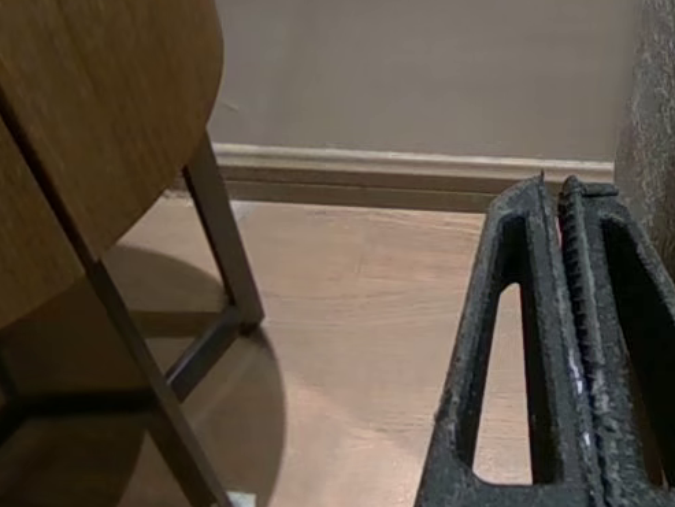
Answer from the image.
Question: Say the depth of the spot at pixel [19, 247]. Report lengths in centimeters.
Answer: 42.8 cm

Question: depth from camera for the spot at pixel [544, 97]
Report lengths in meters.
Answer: 0.724 m

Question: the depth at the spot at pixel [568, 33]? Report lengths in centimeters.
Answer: 66.9 cm

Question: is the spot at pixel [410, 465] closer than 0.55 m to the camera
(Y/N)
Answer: N

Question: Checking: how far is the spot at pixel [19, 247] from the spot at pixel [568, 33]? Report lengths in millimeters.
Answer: 440 mm

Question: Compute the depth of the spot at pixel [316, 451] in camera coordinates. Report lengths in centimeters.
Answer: 90.9 cm

